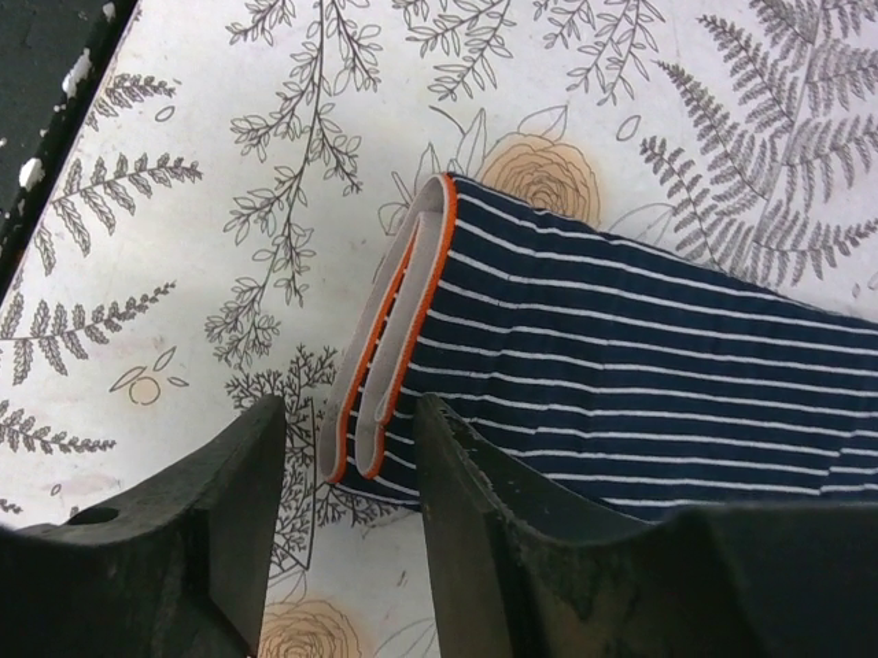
approach-axis distance from fingertips to the striped underwear: 0.7 inches
end effector lateral offset to the striped underwear: right 3.8 inches
